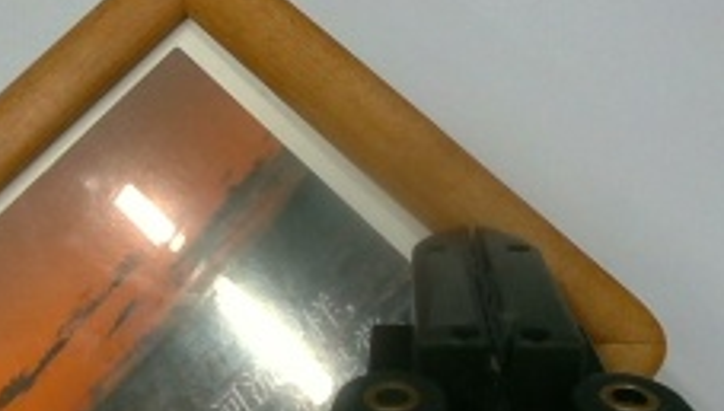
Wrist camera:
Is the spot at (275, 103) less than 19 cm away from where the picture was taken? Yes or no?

yes

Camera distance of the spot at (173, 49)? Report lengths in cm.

13.7

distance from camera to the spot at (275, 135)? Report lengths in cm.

12.8

